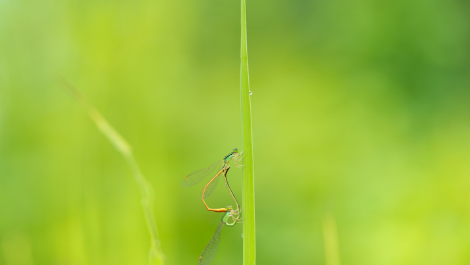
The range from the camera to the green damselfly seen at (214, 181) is 18.6 cm.
